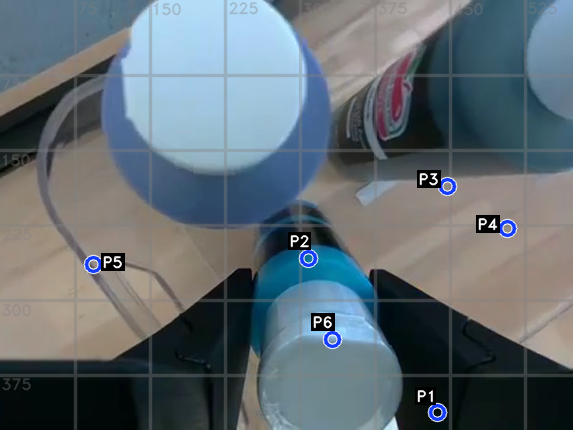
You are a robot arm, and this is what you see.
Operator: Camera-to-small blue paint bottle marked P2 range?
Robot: 3.6 inches
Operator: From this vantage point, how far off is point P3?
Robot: 9.4 inches
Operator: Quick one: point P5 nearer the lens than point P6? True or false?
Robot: False
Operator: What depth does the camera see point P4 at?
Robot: 9.7 inches
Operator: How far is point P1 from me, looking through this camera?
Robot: 2.7 inches
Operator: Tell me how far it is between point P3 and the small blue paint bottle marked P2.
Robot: 7.0 inches
